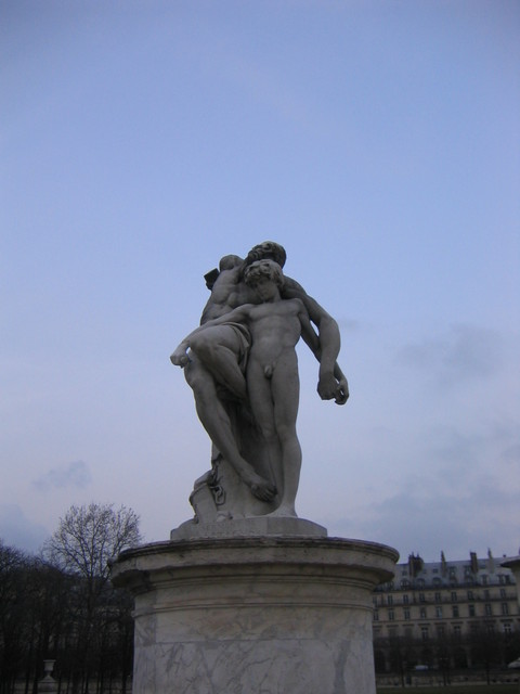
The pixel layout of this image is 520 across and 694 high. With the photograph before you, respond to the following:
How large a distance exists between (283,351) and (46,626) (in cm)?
4110

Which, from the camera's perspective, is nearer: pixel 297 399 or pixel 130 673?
pixel 297 399

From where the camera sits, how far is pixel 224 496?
634 cm

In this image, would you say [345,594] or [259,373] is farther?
[259,373]

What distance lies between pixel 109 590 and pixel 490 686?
37044 millimetres

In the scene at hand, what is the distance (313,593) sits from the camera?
5.14 metres

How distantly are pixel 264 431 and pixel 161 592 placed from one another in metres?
1.70

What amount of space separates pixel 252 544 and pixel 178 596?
2.52ft

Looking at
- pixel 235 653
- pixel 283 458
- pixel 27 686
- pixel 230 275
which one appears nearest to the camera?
pixel 235 653

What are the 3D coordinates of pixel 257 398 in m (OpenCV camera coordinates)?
(-0.02, 0.46, 6.39)

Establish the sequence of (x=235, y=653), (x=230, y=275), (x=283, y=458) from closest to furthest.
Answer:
(x=235, y=653)
(x=283, y=458)
(x=230, y=275)

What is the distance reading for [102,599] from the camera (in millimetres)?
38312

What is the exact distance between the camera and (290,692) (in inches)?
190

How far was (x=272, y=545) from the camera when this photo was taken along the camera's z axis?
4934 mm

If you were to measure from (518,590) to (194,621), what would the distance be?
5765 mm

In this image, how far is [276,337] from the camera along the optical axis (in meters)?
6.59

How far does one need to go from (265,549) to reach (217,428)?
159 cm

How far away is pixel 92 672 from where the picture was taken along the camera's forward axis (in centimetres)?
4400

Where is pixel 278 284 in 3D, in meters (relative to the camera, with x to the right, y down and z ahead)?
(0.19, -0.62, 7.04)

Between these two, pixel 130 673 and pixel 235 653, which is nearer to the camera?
pixel 235 653

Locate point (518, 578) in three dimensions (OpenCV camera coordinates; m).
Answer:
(3.35, 3.00, 9.17)

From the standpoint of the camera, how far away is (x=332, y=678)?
499 centimetres

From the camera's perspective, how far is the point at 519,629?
3130 inches
